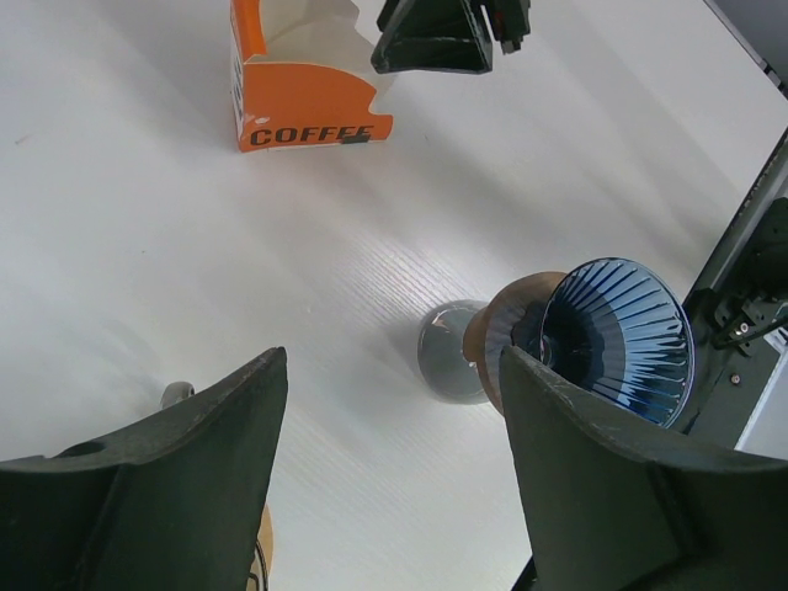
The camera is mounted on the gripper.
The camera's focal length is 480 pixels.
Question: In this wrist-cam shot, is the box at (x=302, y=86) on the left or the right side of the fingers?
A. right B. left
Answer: B. left

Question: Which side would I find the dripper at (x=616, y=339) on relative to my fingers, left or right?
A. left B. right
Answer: B. right

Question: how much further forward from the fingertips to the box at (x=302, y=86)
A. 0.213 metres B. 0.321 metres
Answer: A. 0.213 metres

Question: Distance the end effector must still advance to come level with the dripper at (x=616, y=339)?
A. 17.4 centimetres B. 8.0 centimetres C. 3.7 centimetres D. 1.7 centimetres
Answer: B. 8.0 centimetres

